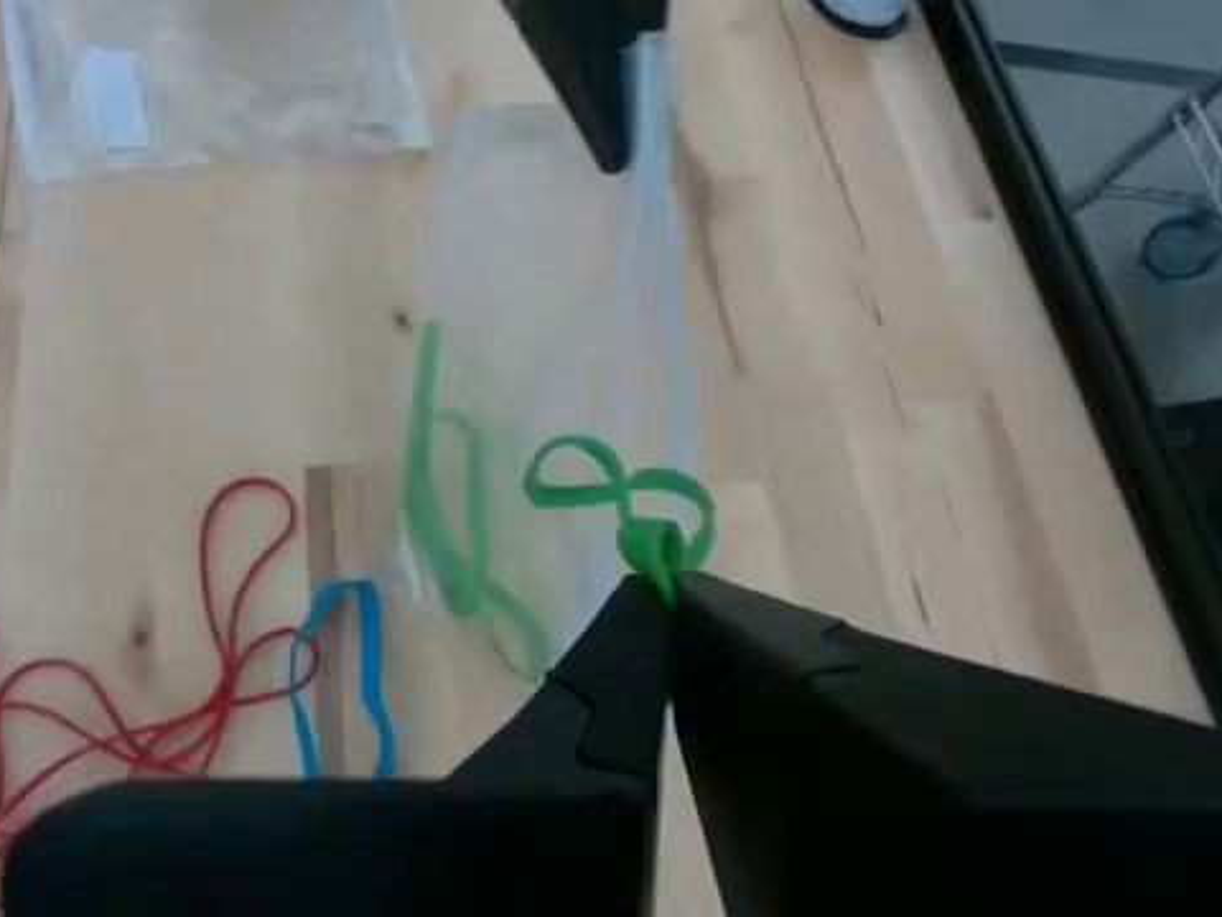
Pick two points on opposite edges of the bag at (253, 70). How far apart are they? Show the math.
True span ~ 15.2 cm
Opposite edges: (14, 92), (402, 57)
Span in the image = sqrt((402 - 14)**2 + (92 - 57)**2) = 390 px
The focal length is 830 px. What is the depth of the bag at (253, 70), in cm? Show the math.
Depth = focal length * true span / span in the image = 830 * 15.2 / 390 = 32.3 cm
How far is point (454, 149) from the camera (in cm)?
35.6
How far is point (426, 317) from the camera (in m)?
0.321
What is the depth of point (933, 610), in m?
0.331
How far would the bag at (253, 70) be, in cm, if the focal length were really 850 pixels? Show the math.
Depth = focal length * true span / span in the image = 850 * 15.2 / 390 = 33.1 cm
